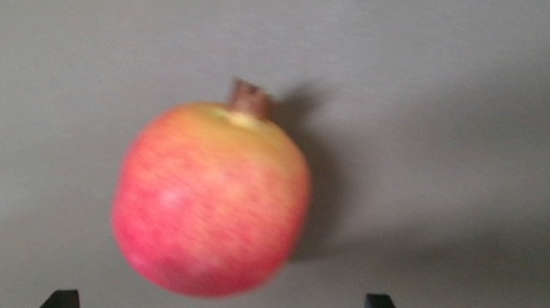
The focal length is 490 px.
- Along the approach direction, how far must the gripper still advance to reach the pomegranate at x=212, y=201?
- Around 1.1 centimetres forward.
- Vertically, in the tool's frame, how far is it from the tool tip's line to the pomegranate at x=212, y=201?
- Offset is 3.3 centimetres up.
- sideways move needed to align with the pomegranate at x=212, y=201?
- Should be 0.5 centimetres left.
